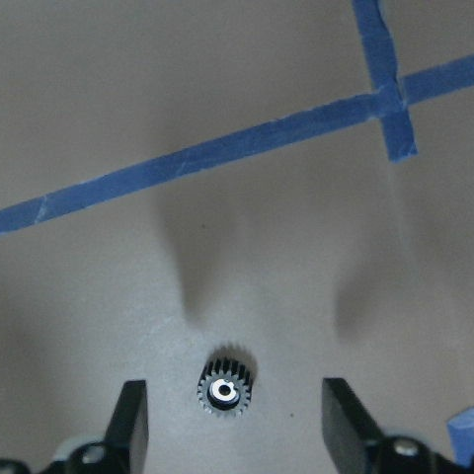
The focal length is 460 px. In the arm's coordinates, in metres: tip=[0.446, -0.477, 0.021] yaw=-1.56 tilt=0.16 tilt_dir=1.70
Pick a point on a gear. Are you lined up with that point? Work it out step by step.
Gear: at (224, 387)
Going straight down, the gripper lands at: (238, 372)
Error right in the picture ≈ -0.006 m
Error up in the picture ≈ -0.007 m
Picture right, in the arm's axes = (cos(yaw), sin(yaw)) = (cos(-1.56), sin(-1.56)) = (0.011, -1.000)
Picture up, in the arm's axes = (-sin(yaw), cos(yaw)) = (1.000, 0.011)
Move = error right · picture right + error up · picture up = -0.006 · (0.011, -1.000) + (-0.007) · (1.000, 0.011) = (-0.007, 0.006) m
Goal = tip + move = (0.446, -0.477) + (-0.007, 0.006) = (0.439, -0.471) m
Distance to move = √((-0.007)² + 0.006²) = 0.009 m
Lined up (within 0.02 m)? 0.009 < 0.02, so yes
